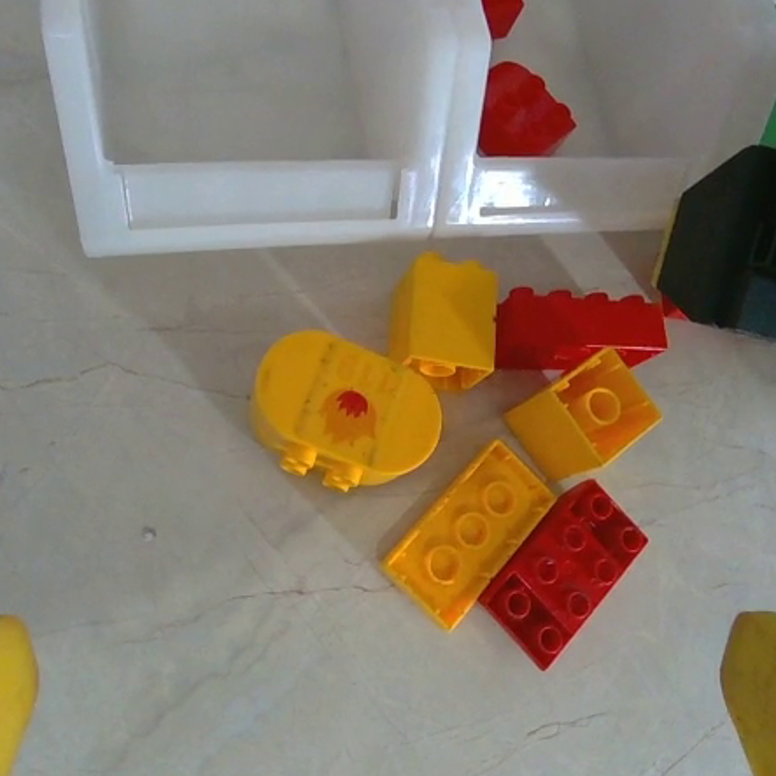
Along whichever side is longest, how long is the yellow brick at (461, 543)?
a: 1.6 cm
b: 0.8 cm
c: 3.2 cm
d: 6.4 cm
Answer: d: 6.4 cm
Please work out how wide the yellow brick at (461, 543) is.
a: 1.8 cm
b: 3.3 cm
Answer: b: 3.3 cm
I'd like the distance from the camera to the long red lego at (550, 330).
a: 39.3 cm
b: 25.3 cm
Answer: b: 25.3 cm
What distance separates the yellow brick at (461, 543) from the camera?
a: 44.3 cm
b: 7.3 cm
c: 24.3 cm
d: 13.3 cm
Answer: c: 24.3 cm
Based on this photo, what's the distance between the long red lego at (550, 330) and the yellow brick at (461, 543)?
a: 8.4 cm
b: 14.2 cm
Answer: a: 8.4 cm
